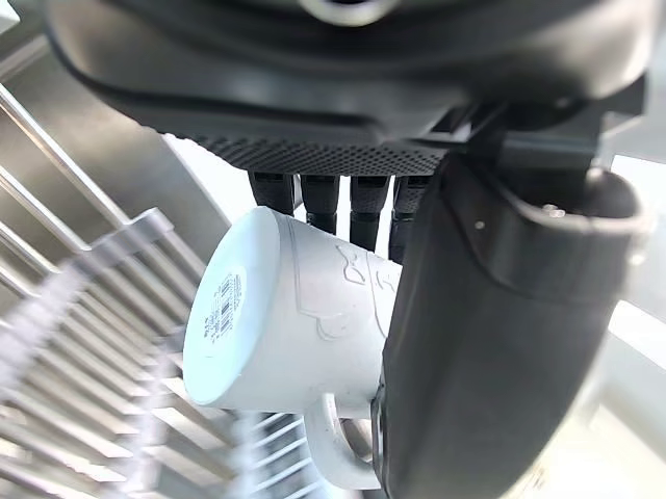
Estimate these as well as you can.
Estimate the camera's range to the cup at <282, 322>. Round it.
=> Approx. 3 in
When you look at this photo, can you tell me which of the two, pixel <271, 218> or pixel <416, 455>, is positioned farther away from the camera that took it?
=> Pixel <271, 218>
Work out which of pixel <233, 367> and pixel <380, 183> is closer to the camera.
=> Pixel <233, 367>
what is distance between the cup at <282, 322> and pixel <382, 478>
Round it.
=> Approx. 2 in
